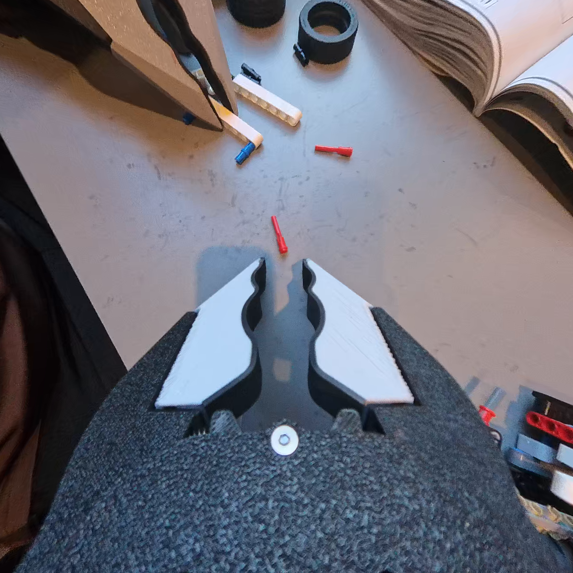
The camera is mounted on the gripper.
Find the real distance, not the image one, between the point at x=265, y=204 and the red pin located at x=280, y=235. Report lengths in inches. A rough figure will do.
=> 1 in
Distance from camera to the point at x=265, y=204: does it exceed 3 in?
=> Yes
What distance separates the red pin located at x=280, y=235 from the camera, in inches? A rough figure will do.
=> 6 in
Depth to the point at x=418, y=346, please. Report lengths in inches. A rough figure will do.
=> 3 in
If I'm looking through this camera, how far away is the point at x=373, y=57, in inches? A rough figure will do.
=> 7 in
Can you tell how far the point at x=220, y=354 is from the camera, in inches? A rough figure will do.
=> 3 in
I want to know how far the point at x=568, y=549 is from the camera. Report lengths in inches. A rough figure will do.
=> 4 in
